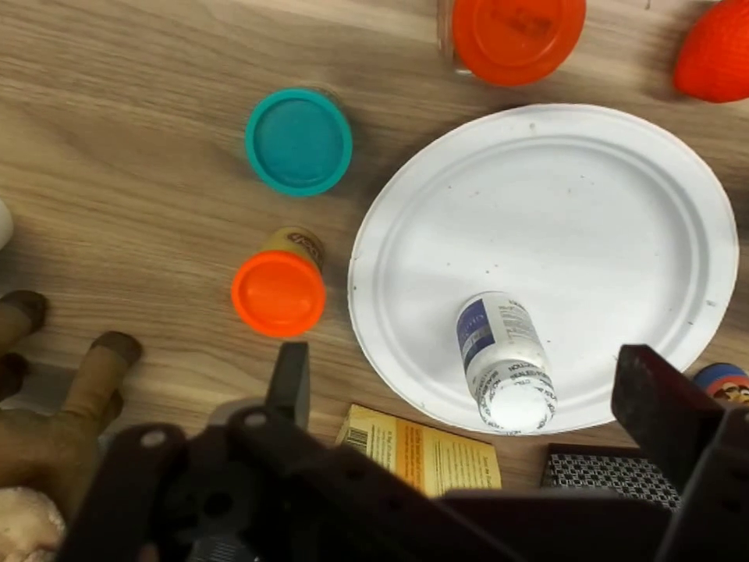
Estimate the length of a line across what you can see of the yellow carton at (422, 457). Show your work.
Physical size ~ 11.6 cm
Edges: (339, 433), (502, 482)
Size in the image = sqrt((502 - 339)**2 + (482 - 433)**2) = 170 px
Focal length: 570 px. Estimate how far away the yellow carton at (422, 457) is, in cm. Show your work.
Depth = focal length * physical size / size in the image = 570 * 11.6 / 170 = 38.9 cm
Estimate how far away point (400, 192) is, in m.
0.315
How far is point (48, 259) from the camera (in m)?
0.373
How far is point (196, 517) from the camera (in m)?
0.110
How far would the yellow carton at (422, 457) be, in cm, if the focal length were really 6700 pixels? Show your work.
Depth = focal length * physical size / size in the image = 6700 * 11.6 / 170 = 457.2 cm
